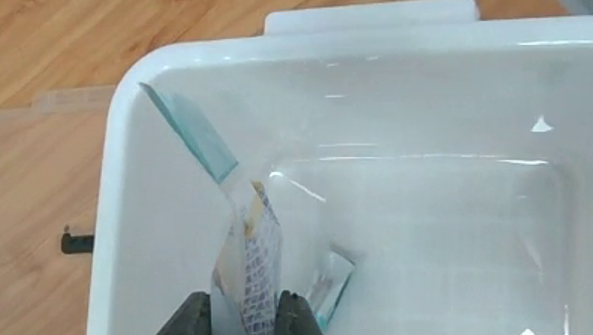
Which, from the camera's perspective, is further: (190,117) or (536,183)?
(536,183)

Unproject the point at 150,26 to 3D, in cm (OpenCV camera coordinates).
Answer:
(-8.0, -7.7, 35.7)

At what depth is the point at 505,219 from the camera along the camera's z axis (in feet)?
0.933

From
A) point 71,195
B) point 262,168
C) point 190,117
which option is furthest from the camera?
point 71,195

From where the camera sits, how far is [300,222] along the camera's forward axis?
310 mm

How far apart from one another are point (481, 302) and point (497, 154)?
0.214ft

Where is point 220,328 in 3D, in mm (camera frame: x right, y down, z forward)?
(-14, 30, 117)

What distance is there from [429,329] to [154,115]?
0.156m

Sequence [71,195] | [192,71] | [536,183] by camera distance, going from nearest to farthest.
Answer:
[192,71] → [536,183] → [71,195]

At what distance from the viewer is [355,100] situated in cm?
23.0

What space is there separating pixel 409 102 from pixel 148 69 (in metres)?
0.090

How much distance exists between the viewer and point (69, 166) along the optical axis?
0.355m

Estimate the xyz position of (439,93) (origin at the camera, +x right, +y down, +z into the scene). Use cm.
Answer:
(4.7, -2.4, 21.8)

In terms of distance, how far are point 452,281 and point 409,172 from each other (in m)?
0.053

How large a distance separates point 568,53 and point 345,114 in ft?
0.290

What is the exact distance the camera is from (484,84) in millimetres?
207

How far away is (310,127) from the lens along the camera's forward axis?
26.5 centimetres

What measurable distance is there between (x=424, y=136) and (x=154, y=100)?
0.117m

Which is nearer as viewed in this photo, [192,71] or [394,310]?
[192,71]

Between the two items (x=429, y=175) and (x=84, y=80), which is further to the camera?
(x=84, y=80)

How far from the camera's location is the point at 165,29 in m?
0.355

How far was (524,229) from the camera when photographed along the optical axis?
28.2 cm

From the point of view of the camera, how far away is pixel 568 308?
27.1 centimetres
